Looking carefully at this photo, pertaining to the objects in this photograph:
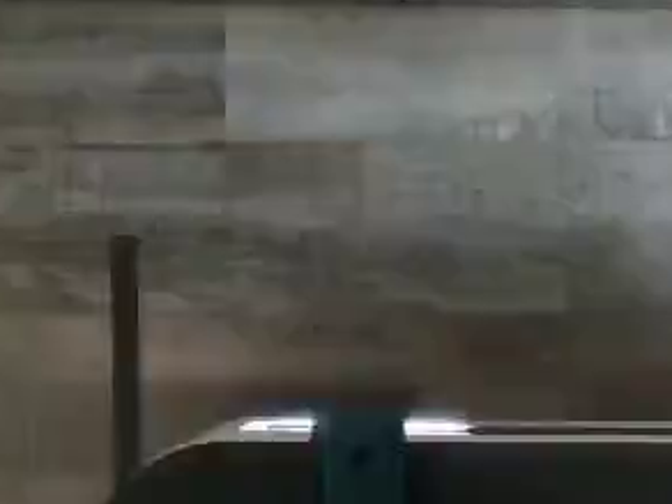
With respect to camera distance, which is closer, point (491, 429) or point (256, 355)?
point (491, 429)

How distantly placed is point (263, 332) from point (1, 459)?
0.685 ft

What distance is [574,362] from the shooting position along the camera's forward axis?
97.9cm

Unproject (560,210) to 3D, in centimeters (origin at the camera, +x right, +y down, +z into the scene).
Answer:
(16.0, -3.0, 98.1)

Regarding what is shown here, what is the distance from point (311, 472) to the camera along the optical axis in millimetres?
663

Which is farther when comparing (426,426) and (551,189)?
(551,189)

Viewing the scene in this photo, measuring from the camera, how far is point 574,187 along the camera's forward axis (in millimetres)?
980

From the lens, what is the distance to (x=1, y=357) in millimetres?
1040

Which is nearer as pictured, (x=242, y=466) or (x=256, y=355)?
(x=242, y=466)

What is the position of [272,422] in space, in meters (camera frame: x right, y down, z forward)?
(-0.032, 0.088, 0.725)

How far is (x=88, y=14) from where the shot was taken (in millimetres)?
1033

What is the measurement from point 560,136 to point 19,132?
39.0cm

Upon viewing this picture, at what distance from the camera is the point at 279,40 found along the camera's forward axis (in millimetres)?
1013

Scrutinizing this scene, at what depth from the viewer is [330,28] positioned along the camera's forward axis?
100.8cm

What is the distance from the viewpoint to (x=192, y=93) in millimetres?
1021

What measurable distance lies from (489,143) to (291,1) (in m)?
0.177

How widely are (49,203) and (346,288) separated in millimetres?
223

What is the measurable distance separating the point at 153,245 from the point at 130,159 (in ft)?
0.209

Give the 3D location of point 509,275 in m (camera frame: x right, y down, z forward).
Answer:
(0.124, 0.017, 0.987)

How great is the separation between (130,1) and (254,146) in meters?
0.138

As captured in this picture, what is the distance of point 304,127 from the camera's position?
100.9 centimetres
